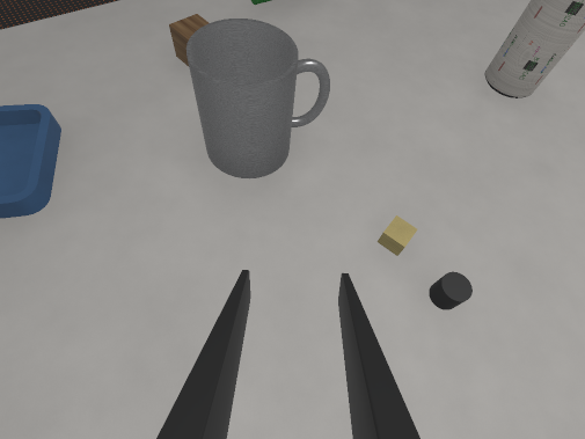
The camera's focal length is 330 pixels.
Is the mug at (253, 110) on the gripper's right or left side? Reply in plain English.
For alignment with the mug at (253, 110), the direction of travel is left.
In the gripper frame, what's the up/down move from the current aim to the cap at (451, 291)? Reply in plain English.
Viewed through the wrist-mounted camera, the cap at (451, 291) is displaced vertically from the gripper's boresight by 9.0 cm down.
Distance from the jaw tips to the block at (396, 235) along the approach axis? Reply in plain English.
Moving straight along its axis, the tool tip reaches the level of the block at (396, 235) after 14.8 cm.
